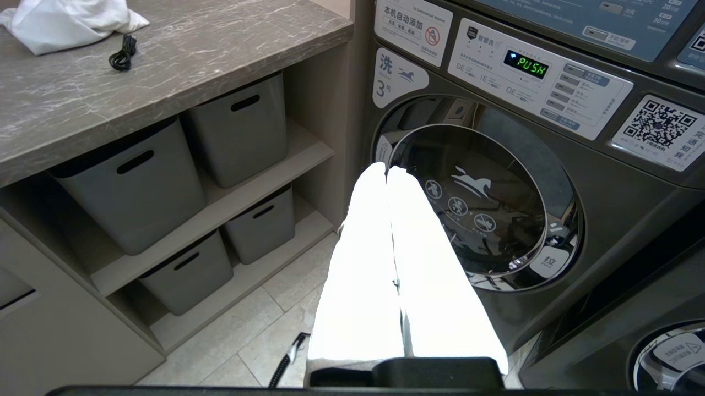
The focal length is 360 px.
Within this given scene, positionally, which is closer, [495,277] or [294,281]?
[495,277]

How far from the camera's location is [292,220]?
1.335m

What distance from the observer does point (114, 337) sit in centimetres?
92.3

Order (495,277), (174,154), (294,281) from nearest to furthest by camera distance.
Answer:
(174,154) < (495,277) < (294,281)

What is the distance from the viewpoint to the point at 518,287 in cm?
89.6

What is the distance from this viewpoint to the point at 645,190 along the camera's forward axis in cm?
57.4

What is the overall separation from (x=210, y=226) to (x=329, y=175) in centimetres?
46.4

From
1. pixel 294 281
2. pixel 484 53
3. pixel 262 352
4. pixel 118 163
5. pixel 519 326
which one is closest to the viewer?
pixel 484 53

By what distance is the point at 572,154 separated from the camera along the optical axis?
61.6 cm

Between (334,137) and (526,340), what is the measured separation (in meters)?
0.823

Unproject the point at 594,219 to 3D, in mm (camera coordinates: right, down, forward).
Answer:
(446, 34, 662)

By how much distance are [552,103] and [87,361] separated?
1.188m

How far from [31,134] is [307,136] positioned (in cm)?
75.2

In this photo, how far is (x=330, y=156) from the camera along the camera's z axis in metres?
1.180

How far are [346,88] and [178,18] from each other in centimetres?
41.1

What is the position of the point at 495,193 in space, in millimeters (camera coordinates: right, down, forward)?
(317, -16, 798)

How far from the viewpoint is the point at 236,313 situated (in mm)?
1268

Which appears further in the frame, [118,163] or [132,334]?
[132,334]

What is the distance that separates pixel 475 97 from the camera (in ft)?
2.234

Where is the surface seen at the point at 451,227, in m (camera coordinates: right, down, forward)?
(0.258, 0.069, 0.939)

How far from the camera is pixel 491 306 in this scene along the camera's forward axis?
39.75 inches

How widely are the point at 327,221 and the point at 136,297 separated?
730mm
